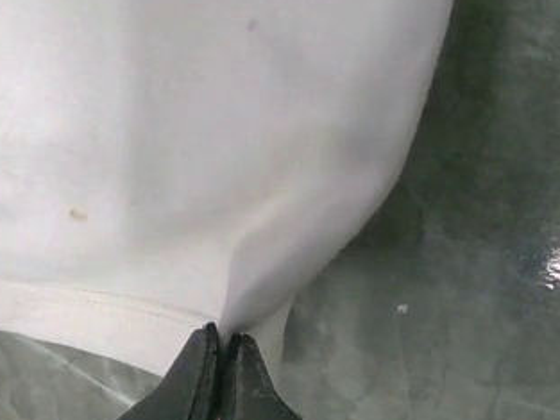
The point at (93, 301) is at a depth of 19.2 cm.
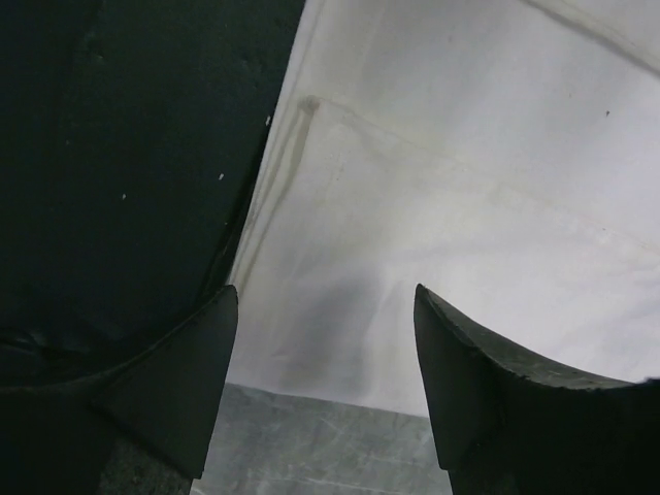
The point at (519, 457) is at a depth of 6.5 cm.
